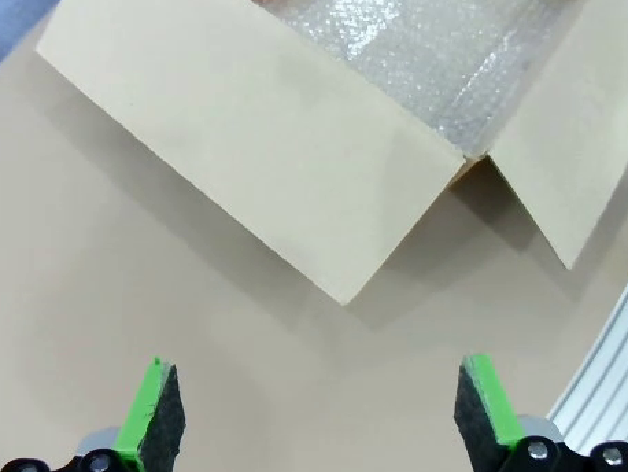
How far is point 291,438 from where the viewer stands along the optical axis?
1.184ft

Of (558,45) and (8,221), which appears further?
(8,221)

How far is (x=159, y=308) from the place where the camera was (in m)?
0.375

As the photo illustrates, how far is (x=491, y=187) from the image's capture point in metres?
0.403

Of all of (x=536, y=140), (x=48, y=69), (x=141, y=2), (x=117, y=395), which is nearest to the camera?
(x=536, y=140)

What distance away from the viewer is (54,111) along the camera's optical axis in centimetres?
40.1

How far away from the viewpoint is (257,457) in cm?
35.7

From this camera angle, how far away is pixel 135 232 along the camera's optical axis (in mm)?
385

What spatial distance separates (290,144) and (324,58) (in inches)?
2.40

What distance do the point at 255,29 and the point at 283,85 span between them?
44 millimetres

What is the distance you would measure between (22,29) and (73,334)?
134.1cm

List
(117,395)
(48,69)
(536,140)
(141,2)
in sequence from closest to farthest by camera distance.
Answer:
(536,140) < (141,2) < (117,395) < (48,69)

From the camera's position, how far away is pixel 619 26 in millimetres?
333

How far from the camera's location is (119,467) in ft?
0.287

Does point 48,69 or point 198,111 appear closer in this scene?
point 198,111

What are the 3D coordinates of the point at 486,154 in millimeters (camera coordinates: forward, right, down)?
(290, 106, -50)

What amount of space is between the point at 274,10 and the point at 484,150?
23.3 centimetres

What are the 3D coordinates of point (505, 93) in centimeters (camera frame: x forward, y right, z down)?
(39.6, 16.6, -12.2)

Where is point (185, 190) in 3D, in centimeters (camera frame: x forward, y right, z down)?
(39.3, -10.4, -3.7)

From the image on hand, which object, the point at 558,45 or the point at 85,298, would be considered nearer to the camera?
the point at 558,45

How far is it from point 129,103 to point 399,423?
32.1 centimetres

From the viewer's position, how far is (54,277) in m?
0.375

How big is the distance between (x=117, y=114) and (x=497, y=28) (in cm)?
34.3
